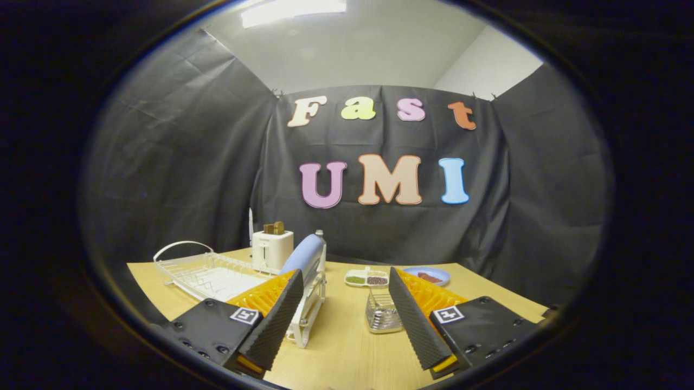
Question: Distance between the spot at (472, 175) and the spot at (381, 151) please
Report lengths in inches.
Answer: Estimated: 24.7in.

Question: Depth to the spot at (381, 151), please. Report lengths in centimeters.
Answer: Looks like 104.9cm.

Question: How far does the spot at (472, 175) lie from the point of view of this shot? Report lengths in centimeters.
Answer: The camera is 93.8cm from the spot at (472, 175).

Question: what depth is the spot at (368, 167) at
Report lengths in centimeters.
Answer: Roughly 105.2cm.

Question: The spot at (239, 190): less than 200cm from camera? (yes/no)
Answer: yes

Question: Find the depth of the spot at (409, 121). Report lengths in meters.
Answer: Approximately 1.038m.

